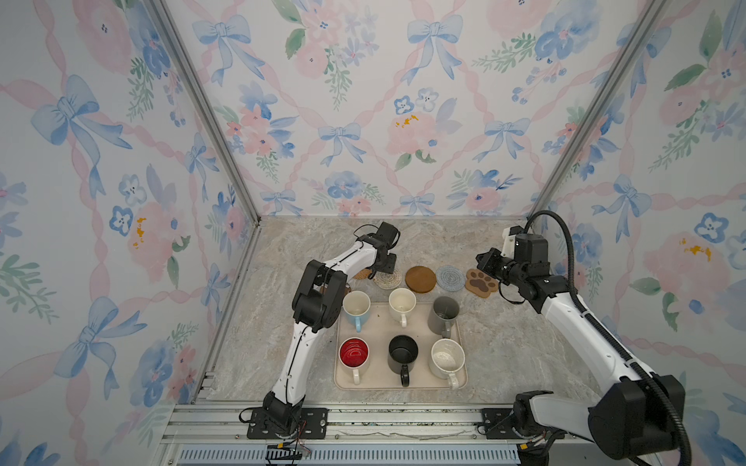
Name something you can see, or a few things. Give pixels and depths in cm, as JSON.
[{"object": "red inside mug", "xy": [354, 352], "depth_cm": 84.9}, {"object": "black mug", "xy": [402, 354], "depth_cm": 86.0}, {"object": "white speckled mug", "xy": [447, 357], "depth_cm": 85.2}, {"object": "brown wooden round coaster", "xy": [420, 279], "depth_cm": 104.2}, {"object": "cream white mug", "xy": [401, 300], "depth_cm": 92.8}, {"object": "beige tray", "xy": [377, 376], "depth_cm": 83.3}]
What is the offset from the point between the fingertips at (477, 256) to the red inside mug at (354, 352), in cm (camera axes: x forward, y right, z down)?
0.9, -35.8, 27.9
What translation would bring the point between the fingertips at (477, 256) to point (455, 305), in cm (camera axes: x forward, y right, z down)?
1.5, -5.9, 14.4
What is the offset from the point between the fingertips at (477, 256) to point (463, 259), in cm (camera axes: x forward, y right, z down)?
26.2, 3.7, 1.7
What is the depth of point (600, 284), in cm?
89.7
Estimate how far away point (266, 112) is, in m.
0.92
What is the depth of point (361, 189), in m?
1.16
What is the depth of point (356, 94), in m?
0.89
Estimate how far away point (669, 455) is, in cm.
71.2
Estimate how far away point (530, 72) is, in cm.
83.7
